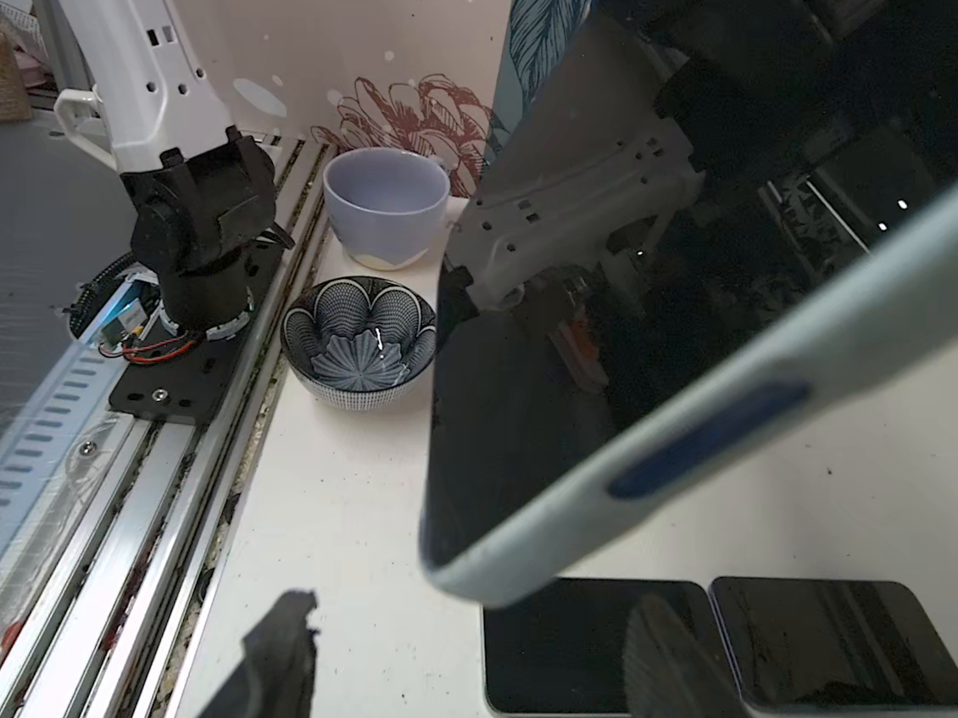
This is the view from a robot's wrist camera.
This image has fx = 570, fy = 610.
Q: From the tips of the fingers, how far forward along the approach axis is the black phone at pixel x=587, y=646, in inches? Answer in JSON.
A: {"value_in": 5.9}
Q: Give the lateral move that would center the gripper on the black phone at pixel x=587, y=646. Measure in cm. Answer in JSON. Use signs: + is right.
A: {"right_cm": 6.9}
